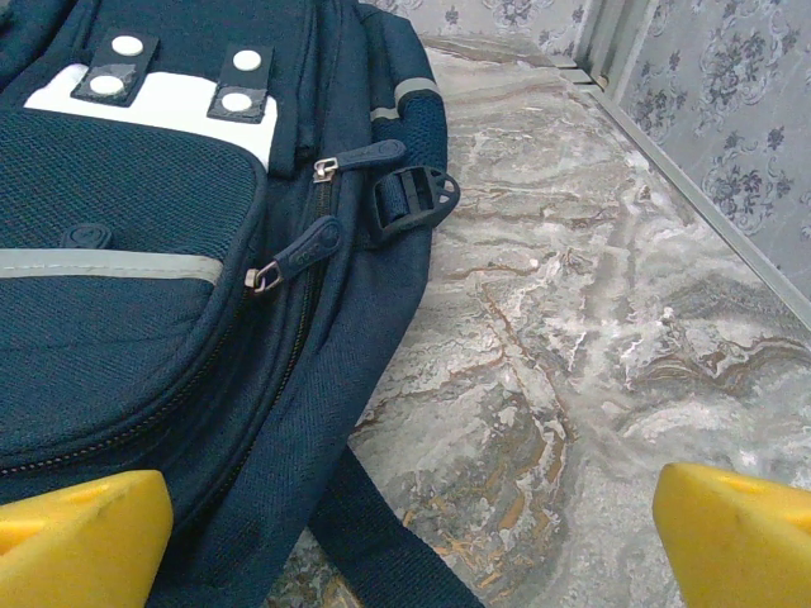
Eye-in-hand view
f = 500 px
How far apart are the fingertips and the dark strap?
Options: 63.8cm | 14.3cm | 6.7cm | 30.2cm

6.7cm

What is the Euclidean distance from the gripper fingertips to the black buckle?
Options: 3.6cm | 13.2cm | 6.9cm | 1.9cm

13.2cm

